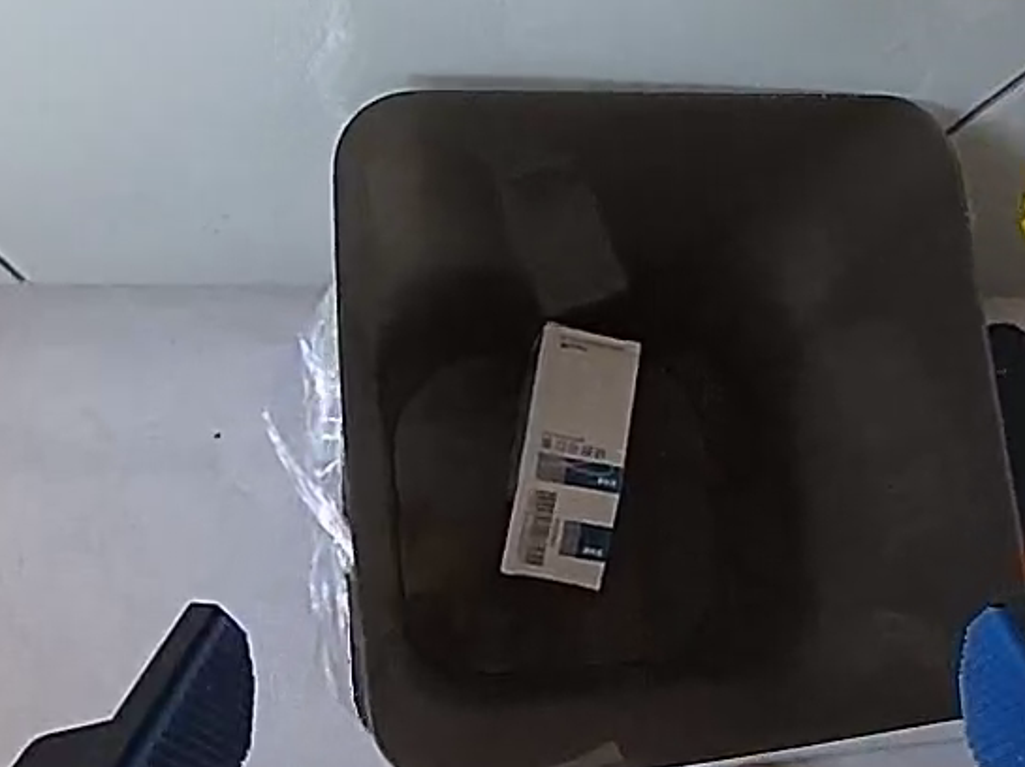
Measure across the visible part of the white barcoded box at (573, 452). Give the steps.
Physical span ≈ 11.0 cm
Edges: (551, 581), (595, 332)
Span in pixels = √((595 − 551)² + (581 − 332)²) = 253 px
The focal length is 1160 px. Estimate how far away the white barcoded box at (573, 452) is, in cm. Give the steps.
Depth = focal length × physical span / span in pixels = 1160 × 11.0 / 253 = 50.4 cm
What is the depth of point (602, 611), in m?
0.51
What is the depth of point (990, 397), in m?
0.34
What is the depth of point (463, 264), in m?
0.46
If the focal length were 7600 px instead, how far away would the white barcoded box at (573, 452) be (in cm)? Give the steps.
Depth = focal length × physical span / span in pixels = 7600 × 11.0 / 253 = 330.4 cm
